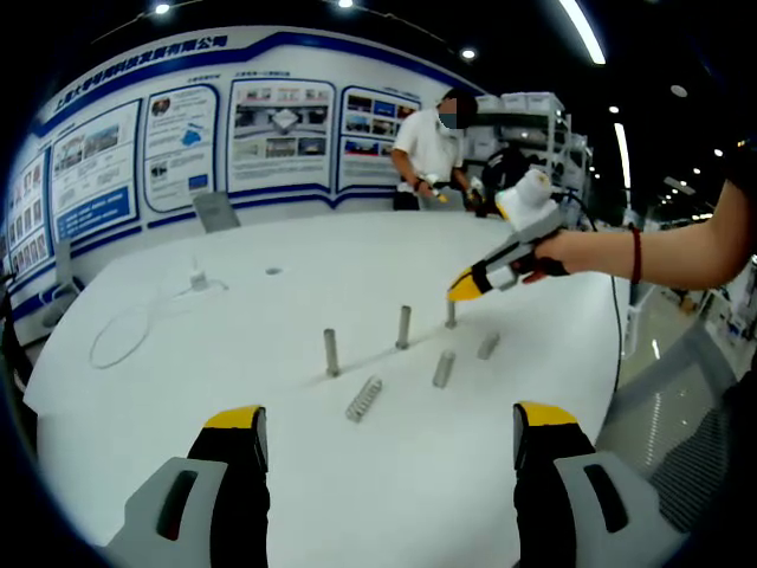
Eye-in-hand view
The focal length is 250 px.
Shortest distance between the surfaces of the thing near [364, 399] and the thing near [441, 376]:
0.058 m
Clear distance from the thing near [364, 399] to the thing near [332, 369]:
0.035 m
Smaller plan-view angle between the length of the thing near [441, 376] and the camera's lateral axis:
65°
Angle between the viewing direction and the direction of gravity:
65°
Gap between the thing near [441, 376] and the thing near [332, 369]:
0.105 m
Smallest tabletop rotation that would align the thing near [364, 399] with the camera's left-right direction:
64°
